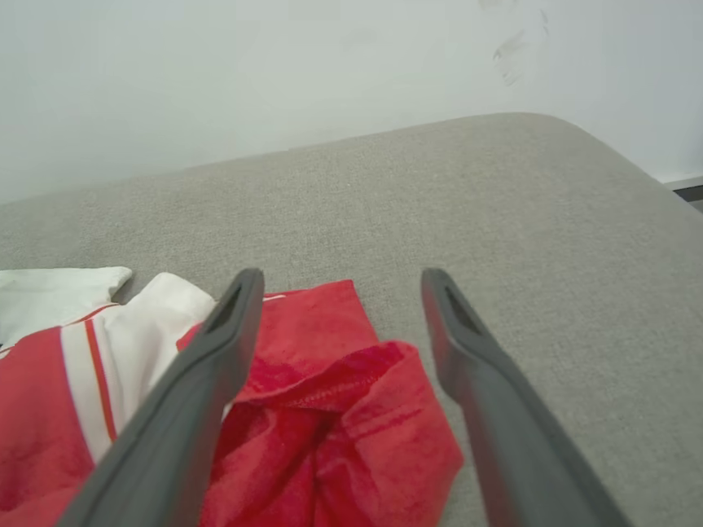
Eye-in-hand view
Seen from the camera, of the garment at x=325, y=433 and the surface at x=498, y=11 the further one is the surface at x=498, y=11.
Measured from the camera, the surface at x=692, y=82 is 63 centimeters away.
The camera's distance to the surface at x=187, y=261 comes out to 30 centimeters.
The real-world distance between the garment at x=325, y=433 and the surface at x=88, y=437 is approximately 10 centimeters.
